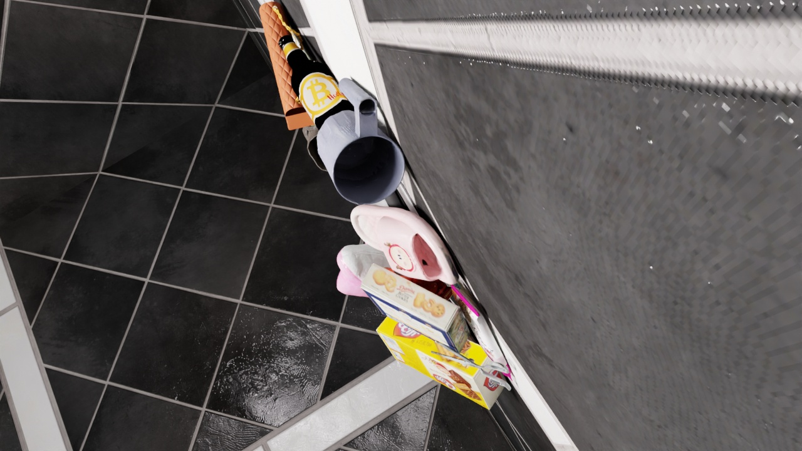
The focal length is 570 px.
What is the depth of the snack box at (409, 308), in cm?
84.8
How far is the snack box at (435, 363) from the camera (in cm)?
104.2
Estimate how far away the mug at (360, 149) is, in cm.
66.8
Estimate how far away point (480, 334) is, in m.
0.827
